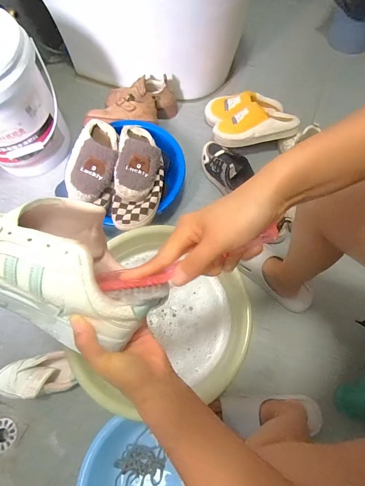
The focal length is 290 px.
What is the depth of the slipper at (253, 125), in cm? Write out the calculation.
Edges: (213, 137), (299, 119)
Physical span across the view: about 26.5 cm
Apparent span = sqrt((299 - 213)^2 + (137 - 119)^2) = 88 px
Depth = focal length * physical span / apparent span = 290 * 26.5 / 88 = 87.3 cm
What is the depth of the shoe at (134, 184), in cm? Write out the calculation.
Edges: (137, 126), (127, 230)
Physical span across the view: about 27.5 cm
Apparent span = sqrt((137 - 127)^2 + (230 - 126)^2) = 104 px
Depth = focal length * physical span / apparent span = 290 * 27.5 / 104 = 76.7 cm
